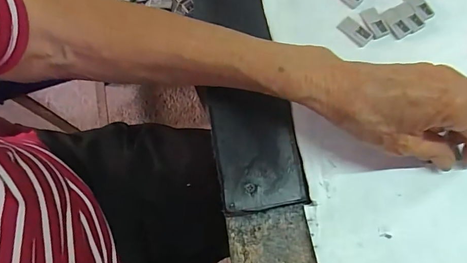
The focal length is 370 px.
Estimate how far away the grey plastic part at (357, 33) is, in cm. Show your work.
Endpoints: (342, 19), (369, 42)
Real span ≈ 2.9 cm
Span in pixels = √((369 − 342)² + (42 − 19)²) = 35 px
Depth = focal length × real span ÷ span in pixels = 370 × 2.9 ÷ 35 = 30.7 cm
